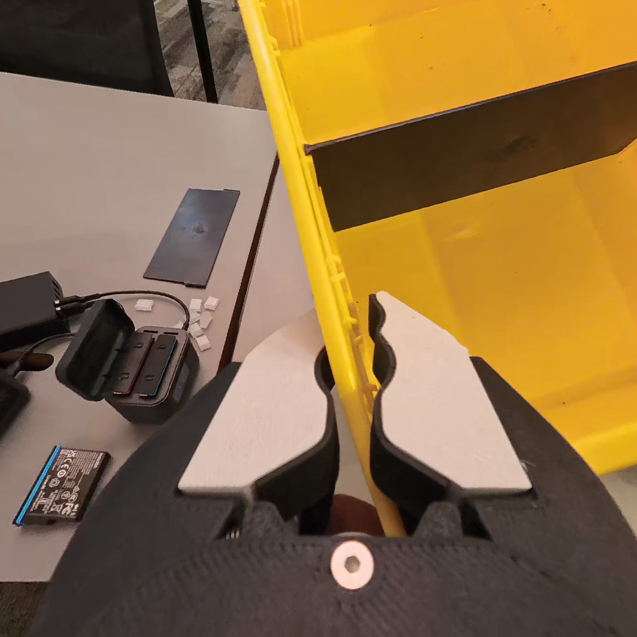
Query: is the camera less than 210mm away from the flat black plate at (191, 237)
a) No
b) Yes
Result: a
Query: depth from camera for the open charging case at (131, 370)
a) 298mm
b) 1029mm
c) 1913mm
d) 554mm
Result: a
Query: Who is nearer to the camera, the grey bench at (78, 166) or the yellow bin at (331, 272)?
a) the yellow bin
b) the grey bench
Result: a
